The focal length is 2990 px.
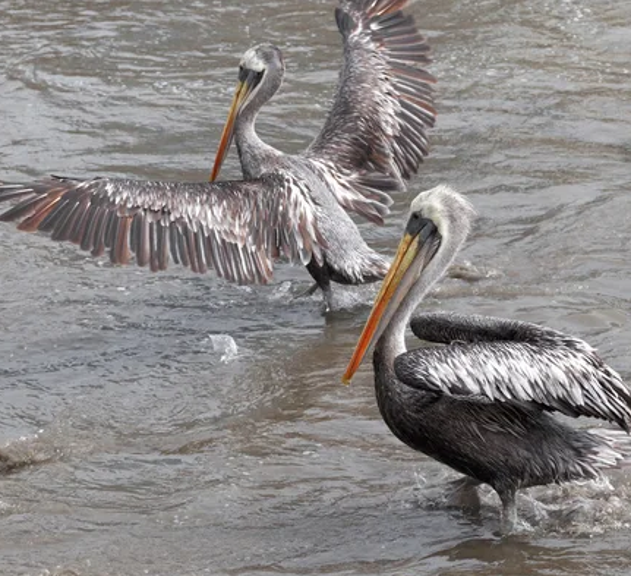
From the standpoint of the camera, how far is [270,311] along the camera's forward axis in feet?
45.3

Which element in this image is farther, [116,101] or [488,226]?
[116,101]

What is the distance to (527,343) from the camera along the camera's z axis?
30.4 feet

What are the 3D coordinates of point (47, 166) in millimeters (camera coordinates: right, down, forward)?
(-1453, -659, 16186)

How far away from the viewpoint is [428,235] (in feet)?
32.5

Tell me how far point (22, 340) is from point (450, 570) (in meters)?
4.20

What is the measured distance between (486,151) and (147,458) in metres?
5.83

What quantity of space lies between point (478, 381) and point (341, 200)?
499 cm

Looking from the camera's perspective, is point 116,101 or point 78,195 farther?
point 116,101

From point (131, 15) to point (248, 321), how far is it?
7379mm

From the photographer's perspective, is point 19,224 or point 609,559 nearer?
point 609,559

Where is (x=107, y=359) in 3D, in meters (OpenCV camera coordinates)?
(-0.87, 0.30, 12.53)

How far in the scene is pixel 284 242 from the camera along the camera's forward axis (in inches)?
519

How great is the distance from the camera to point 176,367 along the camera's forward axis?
12.4 meters

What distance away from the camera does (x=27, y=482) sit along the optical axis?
1016 centimetres

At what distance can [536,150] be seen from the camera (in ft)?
52.7

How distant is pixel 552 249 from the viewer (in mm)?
13920

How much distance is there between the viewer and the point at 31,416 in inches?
451

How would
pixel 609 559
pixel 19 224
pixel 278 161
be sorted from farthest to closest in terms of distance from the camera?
pixel 278 161, pixel 19 224, pixel 609 559

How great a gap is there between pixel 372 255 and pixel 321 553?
430 cm

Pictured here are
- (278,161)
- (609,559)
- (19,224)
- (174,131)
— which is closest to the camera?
(609,559)

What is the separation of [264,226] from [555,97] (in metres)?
4.56

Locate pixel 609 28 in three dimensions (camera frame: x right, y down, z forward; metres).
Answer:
(1.90, -1.67, 19.32)
